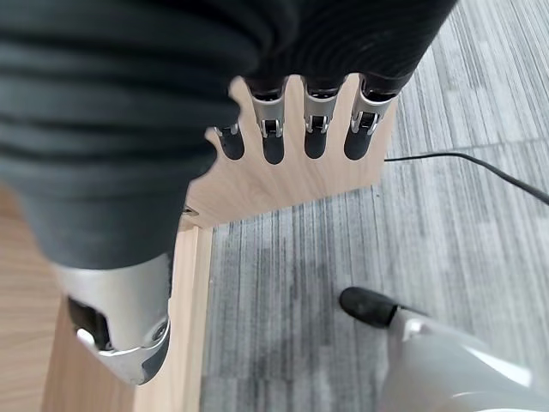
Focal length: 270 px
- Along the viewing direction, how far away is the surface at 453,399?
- about 19.6 centimeters
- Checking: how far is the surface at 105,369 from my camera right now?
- about 57.6 centimeters
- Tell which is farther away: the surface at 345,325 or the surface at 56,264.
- the surface at 345,325
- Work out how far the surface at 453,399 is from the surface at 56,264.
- about 26.1 centimeters
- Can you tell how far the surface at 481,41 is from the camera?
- about 67.6 centimeters
